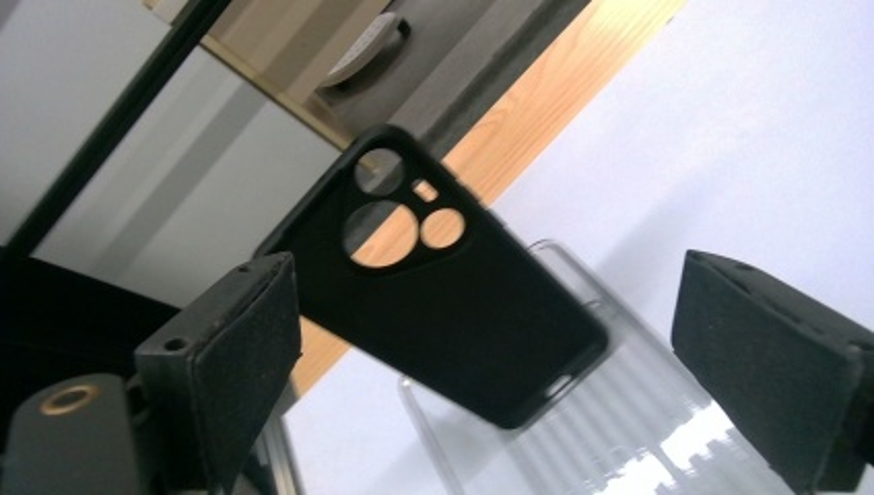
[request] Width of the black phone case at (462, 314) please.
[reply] 7.8 centimetres.
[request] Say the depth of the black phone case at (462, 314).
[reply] 19.9 centimetres.
